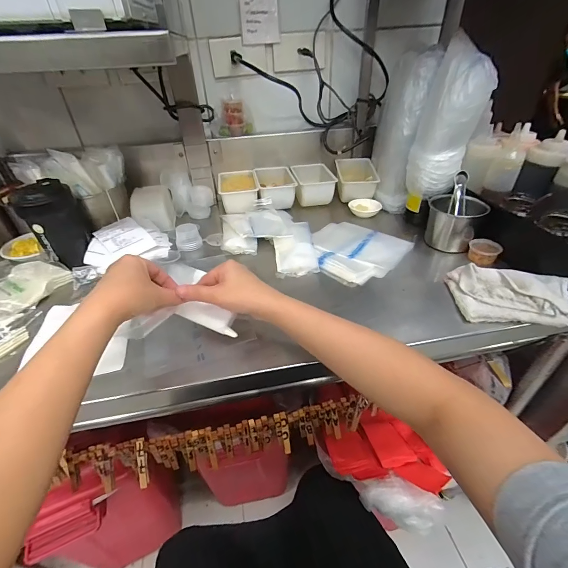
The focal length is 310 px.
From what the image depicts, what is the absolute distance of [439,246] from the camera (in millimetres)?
600

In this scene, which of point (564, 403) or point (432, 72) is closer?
point (432, 72)

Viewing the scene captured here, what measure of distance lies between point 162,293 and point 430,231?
49.8 centimetres

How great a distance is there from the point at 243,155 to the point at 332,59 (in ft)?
0.973

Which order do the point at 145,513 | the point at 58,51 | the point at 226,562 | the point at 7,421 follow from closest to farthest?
the point at 7,421, the point at 58,51, the point at 226,562, the point at 145,513

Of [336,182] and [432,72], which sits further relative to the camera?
[336,182]

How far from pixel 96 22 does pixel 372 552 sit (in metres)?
0.809

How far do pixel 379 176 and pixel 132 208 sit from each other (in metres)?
0.558

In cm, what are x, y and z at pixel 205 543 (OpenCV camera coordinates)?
(-13.7, 45.5, 54.2)

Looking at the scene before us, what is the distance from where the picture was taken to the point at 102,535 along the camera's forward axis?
2.589ft

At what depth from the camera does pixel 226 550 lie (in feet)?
1.740

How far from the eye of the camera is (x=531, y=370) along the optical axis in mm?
608

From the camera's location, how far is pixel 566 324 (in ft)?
1.388

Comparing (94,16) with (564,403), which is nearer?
(94,16)

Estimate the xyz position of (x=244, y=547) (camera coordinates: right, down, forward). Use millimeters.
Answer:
(-67, 449, 529)

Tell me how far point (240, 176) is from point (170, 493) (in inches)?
36.90

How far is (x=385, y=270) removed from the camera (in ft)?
1.743

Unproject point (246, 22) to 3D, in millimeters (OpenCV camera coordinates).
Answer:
(-78, -539, 634)

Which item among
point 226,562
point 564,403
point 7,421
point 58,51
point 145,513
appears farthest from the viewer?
point 145,513

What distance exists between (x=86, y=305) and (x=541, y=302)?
0.570 meters

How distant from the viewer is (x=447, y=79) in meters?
0.514

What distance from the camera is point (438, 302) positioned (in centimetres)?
62.5

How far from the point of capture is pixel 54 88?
64.5cm
